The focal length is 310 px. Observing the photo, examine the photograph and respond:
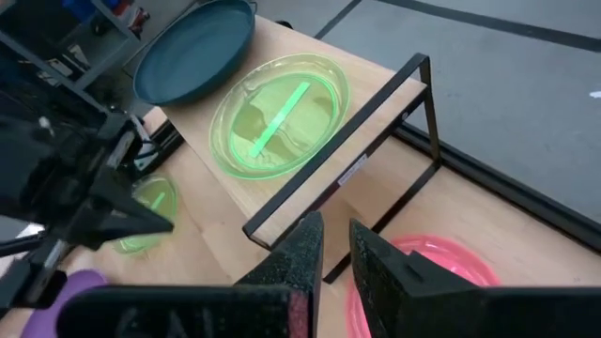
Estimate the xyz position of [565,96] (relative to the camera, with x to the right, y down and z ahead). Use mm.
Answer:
(1055, -300, 1205)

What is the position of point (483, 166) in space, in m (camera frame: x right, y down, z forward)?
(0.203, -0.005, 0.340)

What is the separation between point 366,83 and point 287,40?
0.139 meters

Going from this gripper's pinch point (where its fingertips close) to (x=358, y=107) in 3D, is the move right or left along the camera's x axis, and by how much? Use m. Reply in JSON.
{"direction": "right", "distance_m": 0.041}

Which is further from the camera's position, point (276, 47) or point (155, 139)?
point (155, 139)

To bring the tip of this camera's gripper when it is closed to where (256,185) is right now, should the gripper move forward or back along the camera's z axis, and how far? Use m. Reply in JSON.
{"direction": "forward", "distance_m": 0.177}

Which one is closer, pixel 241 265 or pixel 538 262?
pixel 538 262

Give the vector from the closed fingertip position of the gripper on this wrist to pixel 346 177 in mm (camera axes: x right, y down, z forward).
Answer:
(27, -13, 154)

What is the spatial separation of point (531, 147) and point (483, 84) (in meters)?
0.382

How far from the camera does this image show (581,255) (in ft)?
0.924

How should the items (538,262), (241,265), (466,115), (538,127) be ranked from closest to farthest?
(538,262) < (241,265) < (538,127) < (466,115)

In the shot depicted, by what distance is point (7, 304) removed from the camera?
218 millimetres

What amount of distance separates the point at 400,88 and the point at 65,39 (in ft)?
12.016

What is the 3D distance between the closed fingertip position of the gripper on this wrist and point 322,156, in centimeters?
12.7

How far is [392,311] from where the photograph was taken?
0.213 feet

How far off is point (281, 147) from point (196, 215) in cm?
27.0

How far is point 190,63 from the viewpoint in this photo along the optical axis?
16.89 inches

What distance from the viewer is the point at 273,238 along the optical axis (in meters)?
0.252

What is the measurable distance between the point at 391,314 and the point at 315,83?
0.285 meters

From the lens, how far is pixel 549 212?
29.6 cm

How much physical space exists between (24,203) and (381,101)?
28.3 centimetres

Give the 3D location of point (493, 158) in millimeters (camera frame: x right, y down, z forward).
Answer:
(756, -51, 1194)

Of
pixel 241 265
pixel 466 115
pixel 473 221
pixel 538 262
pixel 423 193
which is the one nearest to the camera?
pixel 538 262

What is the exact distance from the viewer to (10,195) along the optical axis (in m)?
0.216

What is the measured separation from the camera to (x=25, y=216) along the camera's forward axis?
0.245 m

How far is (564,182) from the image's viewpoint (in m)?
1.055

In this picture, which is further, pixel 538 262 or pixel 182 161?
pixel 182 161
